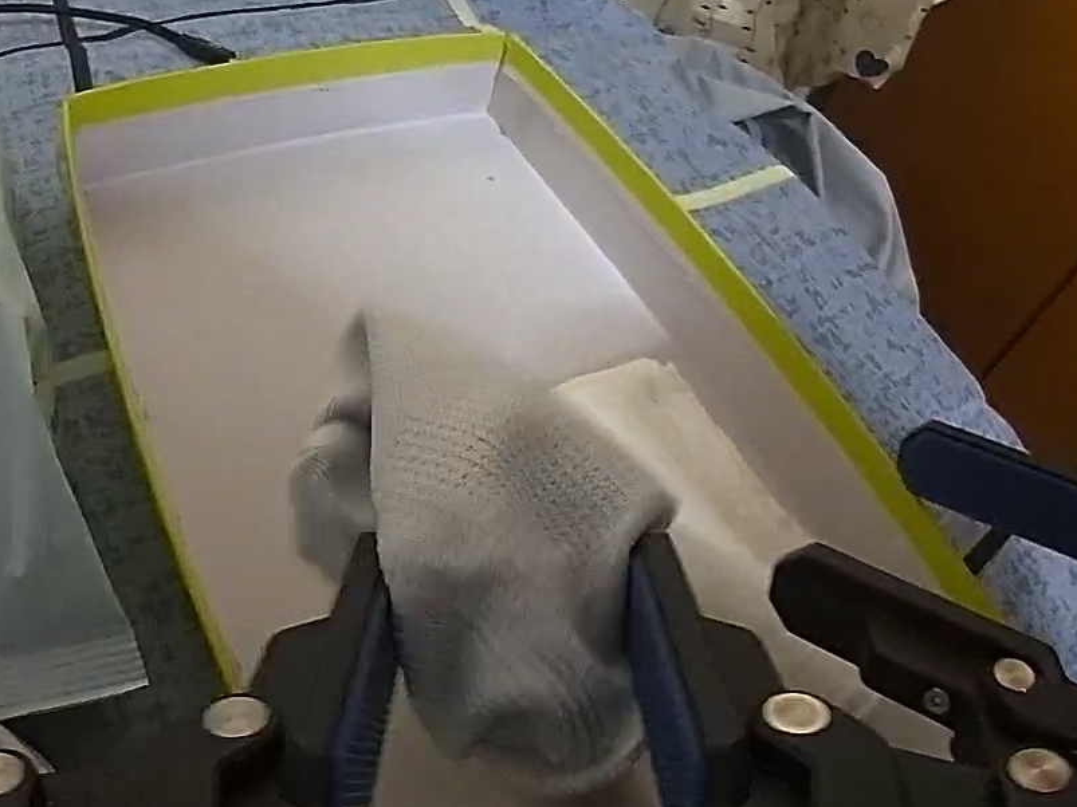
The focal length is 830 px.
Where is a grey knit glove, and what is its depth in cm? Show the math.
Pixel: (496, 523)
Edge pixels: (406, 697), (630, 452)
Size in pixels = sqrt((630 - 406)^2 + (697 - 452)^2) = 332 px
True size: about 4.7 cm
Distance = focal length * true size / size in pixels = 830 * 4.7 / 332 = 11.8 cm
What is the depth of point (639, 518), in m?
0.11
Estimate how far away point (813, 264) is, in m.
0.28
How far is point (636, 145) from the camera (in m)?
0.31
